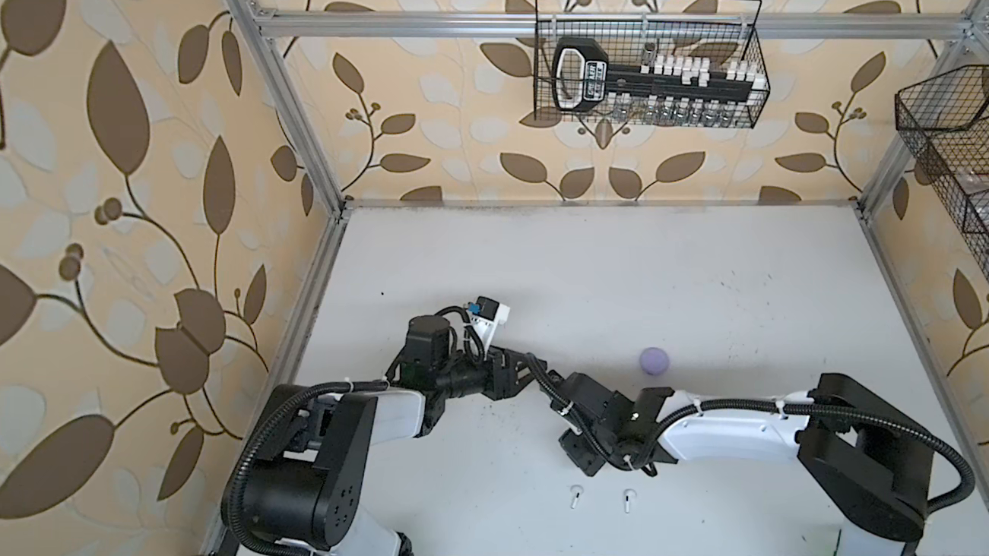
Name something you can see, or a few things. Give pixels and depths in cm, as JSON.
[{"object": "black tool with white pieces", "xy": [584, 76], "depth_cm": 84.7}]
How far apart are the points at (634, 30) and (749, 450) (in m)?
0.685
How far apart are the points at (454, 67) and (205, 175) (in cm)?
43.8
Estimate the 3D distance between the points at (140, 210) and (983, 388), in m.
1.283
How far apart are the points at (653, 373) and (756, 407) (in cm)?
42.7
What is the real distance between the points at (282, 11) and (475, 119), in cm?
36.5
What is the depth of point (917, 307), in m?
1.106
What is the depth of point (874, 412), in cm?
49.8
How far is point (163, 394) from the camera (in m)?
0.758
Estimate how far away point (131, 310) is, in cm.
70.7
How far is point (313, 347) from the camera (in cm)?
102.0
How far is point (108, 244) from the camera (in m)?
0.665
